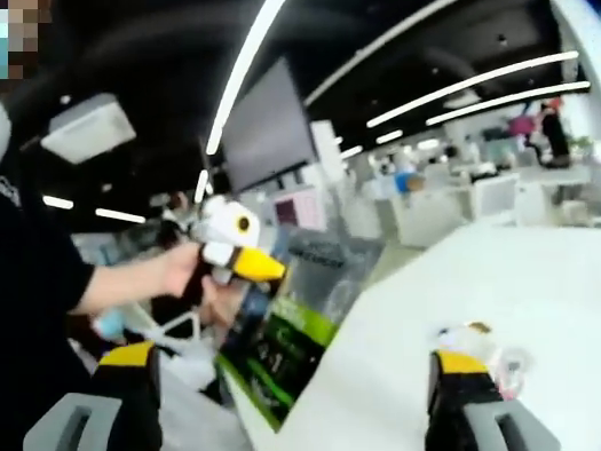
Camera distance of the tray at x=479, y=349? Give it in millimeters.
316 mm
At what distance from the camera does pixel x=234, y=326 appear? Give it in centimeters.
21 cm
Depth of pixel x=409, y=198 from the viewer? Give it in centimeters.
263 cm
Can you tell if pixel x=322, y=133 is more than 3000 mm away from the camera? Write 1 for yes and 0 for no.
1
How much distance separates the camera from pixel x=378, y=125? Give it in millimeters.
4951 mm
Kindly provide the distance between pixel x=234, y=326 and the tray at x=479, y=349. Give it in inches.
17 in
